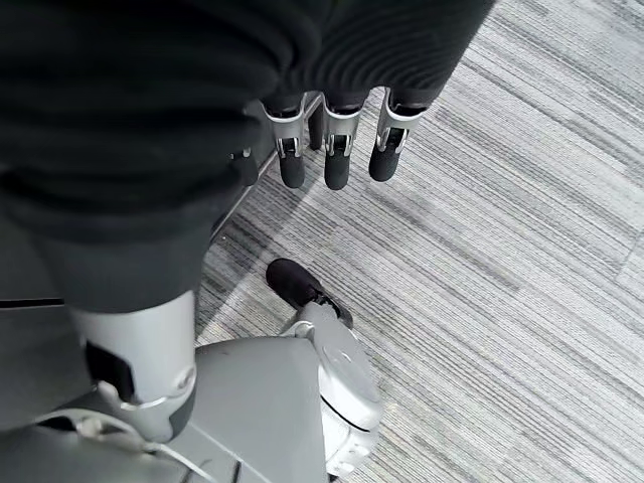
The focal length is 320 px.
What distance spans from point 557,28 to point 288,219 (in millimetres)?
690

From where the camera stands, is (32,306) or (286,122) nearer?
(286,122)

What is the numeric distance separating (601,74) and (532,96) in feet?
0.503

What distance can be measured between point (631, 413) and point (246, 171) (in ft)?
2.679

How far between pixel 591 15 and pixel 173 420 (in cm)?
101.8

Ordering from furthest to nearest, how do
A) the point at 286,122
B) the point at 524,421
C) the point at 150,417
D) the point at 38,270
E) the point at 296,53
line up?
the point at 524,421 > the point at 38,270 > the point at 286,122 > the point at 150,417 > the point at 296,53

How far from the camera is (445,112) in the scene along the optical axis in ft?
2.108

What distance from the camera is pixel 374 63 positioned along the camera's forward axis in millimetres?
74

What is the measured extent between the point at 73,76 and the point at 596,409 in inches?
32.55

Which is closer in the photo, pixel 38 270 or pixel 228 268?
pixel 38 270

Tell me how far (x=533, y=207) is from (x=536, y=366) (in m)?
0.298

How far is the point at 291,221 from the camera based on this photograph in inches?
24.73

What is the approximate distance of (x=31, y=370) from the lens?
23.2 cm

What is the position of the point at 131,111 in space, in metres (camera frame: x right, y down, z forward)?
(-0.026, -0.021, 0.047)

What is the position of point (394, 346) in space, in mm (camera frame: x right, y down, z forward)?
(165, 169, 595)

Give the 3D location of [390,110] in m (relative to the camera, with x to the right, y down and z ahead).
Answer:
(0.032, -0.056, 0.122)

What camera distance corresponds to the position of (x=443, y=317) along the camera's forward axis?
59.7 centimetres

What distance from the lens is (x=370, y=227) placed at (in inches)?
24.43

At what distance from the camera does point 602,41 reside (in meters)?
0.647

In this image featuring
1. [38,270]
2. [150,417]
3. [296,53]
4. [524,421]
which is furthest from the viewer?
[524,421]

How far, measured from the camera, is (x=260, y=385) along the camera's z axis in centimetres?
20.2

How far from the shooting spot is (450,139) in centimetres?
63.6

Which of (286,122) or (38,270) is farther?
(38,270)
